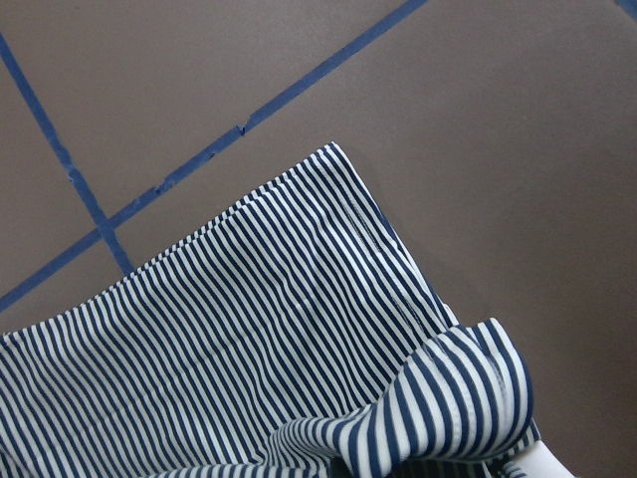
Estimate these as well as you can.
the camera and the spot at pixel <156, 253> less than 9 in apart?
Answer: No
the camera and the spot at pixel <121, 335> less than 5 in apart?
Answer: No
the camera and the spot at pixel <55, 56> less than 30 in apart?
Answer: Yes
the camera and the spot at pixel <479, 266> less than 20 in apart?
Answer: Yes
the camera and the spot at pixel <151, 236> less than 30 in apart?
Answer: Yes
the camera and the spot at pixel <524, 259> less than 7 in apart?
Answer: No
